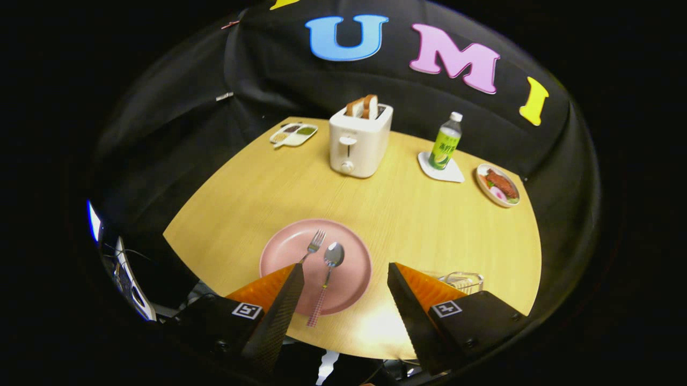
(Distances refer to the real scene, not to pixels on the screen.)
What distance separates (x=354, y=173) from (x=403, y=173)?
147mm

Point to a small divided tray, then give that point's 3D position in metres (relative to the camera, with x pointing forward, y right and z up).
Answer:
(293, 134), at (0.619, -0.214, 0.292)

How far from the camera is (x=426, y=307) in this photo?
0.072 metres

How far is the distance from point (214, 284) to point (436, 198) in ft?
1.840

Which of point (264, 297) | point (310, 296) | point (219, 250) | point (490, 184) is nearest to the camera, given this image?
point (264, 297)

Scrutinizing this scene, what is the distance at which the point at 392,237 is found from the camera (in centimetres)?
33.3

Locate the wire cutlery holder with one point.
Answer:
[462, 280]

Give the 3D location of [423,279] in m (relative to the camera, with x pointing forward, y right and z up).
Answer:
(0.109, 0.055, -0.067)

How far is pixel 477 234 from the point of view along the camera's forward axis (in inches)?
13.11

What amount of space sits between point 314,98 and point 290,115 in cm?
19.7

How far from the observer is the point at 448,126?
370mm

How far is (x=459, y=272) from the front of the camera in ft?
0.872

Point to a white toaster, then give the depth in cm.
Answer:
(359, 140), 36.0 cm

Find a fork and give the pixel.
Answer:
(314, 243)

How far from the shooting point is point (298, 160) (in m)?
0.515

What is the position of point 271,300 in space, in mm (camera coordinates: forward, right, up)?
(83, -47, -70)

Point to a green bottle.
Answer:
[445,143]

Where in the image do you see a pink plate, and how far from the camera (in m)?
(287, 252), 0.299 m

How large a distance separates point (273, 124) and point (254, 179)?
652 millimetres

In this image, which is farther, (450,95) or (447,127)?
(450,95)

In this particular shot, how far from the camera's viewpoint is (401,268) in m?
0.129

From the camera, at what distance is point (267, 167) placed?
48.9 cm

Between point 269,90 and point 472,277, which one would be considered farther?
point 269,90
